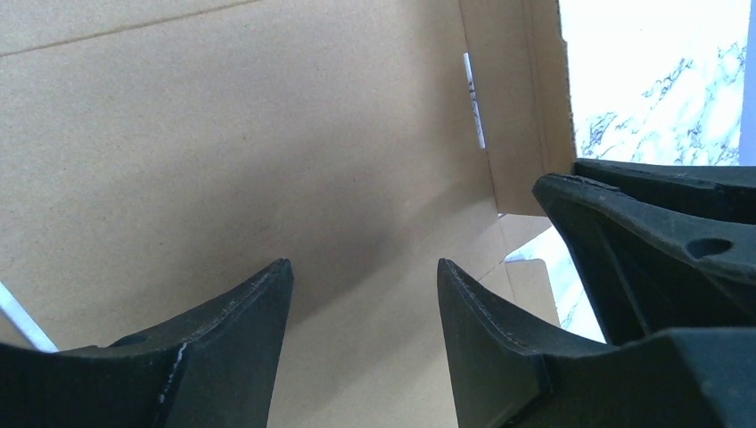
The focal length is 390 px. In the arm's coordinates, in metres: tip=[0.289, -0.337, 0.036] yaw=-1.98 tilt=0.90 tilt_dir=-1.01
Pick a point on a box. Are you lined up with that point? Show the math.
Box: at (237, 134)
Spot straight below the gripper: (336, 256)
Error right in the image ≈ -0.038 m
Error up in the image ≈ 0.050 m
Image right, in the arm's axes = (cos(yaw), sin(yaw)) = (cos(-1.98), sin(-1.98)) = (-0.398, -0.917)
Image up, in the arm's axes = (-sin(yaw), cos(yaw)) = (0.917, -0.398)
Move = error right × image right + error up × image up = -0.038 × (-0.398, -0.917) + 0.050 × (0.917, -0.398) = (0.061, 0.015) m
Target = tip + move = (0.289, -0.337) + (0.061, 0.015) = (0.350, -0.322) m
Distance to move = √(0.061² + 0.015²) = 0.063 m
Lined up (within 0.02 m)? 0.063 ≥ 0.02, so no
